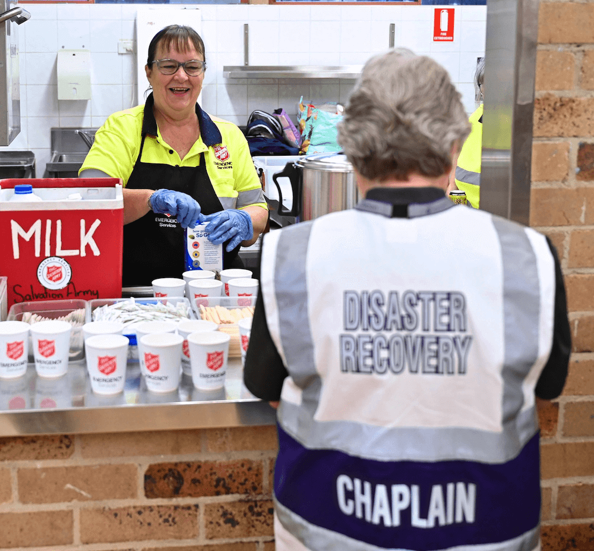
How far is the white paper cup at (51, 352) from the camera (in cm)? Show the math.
Edges: (51, 320), (51, 377)
Actual size ≈ 11.1 cm
Size in the image = 377 - 320 = 57 px
Focal length ≈ 1490 px
Distance from the camera = focal length × actual size / size in the image = 1490 × 11.1 / 57 = 290.2 cm
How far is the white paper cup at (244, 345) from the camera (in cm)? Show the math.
Edges: (249, 317), (242, 367)
Actual size ≈ 10.0 cm
Size in the image = √((249 - 242)² + (367 - 317)²) = 50 px
Distance from the camera = focal length × actual size / size in the image = 1490 × 10.0 / 50 = 298.0 cm
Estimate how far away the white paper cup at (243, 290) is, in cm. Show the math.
Edges: (229, 292), (257, 292)
Actual size ≈ 6.4 cm
Size in the image = 257 - 229 = 28 px
Distance from the camera = focal length × actual size / size in the image = 1490 × 6.4 / 28 = 340.6 cm
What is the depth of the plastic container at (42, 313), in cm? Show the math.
Edges: (8, 317), (90, 317)
Actual size ≈ 17.0 cm
Size in the image = 90 - 8 = 82 px
Distance from the camera = focal length × actual size / size in the image = 1490 × 17.0 / 82 = 308.9 cm
